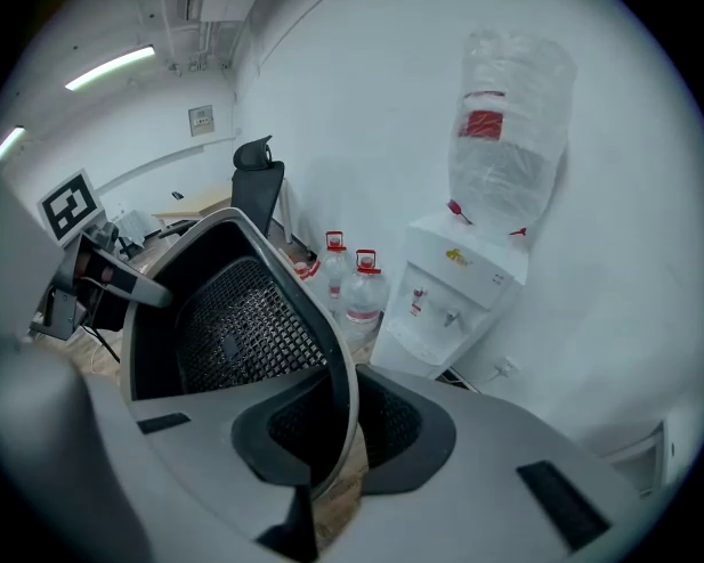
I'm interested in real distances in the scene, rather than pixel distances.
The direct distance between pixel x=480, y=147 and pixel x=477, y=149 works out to 0.3 inches.
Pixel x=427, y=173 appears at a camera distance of 22.4 inches.
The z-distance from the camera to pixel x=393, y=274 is 37.1 inches.
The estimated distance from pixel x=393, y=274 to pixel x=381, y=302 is 6.8 inches.
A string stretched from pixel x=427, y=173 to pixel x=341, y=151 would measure 21.8 inches.
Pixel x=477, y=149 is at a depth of 9.7 inches.
